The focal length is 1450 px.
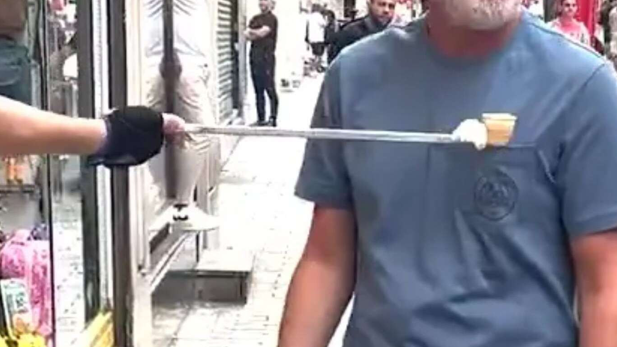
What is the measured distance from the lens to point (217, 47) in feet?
39.6

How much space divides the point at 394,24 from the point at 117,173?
3036 mm

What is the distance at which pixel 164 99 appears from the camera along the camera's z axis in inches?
314

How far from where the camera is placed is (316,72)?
3921 cm

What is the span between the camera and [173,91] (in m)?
7.94

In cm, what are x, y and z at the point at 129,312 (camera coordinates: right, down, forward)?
(-73, 57, 594)

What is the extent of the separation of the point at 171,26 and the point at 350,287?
5.64 metres

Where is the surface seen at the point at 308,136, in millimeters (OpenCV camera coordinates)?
(1, -57, 2246)

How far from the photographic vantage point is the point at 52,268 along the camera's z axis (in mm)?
4905

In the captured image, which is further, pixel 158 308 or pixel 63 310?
pixel 158 308

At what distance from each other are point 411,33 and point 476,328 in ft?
1.67

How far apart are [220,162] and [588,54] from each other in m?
9.78

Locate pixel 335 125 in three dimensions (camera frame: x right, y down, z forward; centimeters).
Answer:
(5, -8, 247)

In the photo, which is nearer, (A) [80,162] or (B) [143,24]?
(A) [80,162]

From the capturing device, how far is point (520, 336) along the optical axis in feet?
7.51

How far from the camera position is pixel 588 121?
2.28m

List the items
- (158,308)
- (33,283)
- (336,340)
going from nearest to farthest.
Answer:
(336,340), (33,283), (158,308)

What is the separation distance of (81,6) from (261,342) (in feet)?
7.61

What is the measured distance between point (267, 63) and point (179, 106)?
10.9 meters

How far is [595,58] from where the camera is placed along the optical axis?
2.35 meters

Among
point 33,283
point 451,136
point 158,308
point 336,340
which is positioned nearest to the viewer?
point 451,136

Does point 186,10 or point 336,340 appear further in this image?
point 186,10

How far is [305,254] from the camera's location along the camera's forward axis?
8.42ft
